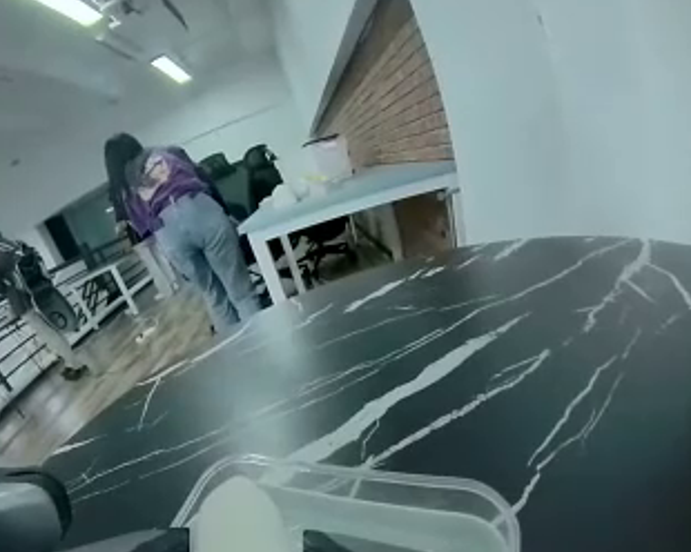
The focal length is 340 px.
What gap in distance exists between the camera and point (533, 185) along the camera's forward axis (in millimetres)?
549

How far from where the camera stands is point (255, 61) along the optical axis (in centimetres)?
428.6

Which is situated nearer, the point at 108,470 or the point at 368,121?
the point at 108,470

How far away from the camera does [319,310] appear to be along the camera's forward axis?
1.189 ft

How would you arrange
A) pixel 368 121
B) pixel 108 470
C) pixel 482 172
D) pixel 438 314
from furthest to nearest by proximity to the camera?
1. pixel 368 121
2. pixel 482 172
3. pixel 438 314
4. pixel 108 470

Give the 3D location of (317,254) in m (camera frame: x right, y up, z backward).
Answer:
(-0.247, 0.196, -3.131)

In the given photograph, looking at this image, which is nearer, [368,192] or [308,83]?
[368,192]

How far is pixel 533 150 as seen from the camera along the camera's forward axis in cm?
52.1

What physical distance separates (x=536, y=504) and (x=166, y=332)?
321.0cm

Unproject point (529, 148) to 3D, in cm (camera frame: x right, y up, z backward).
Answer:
(28.7, 20.5, -53.1)

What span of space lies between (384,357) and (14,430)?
123.75 inches

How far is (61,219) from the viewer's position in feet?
12.68

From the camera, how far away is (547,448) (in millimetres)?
141

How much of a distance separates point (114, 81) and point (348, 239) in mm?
3672

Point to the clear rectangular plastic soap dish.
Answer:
[435, 490]

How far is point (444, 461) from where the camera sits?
146 mm

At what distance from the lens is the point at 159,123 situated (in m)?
4.19

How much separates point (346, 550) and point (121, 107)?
544.2 centimetres
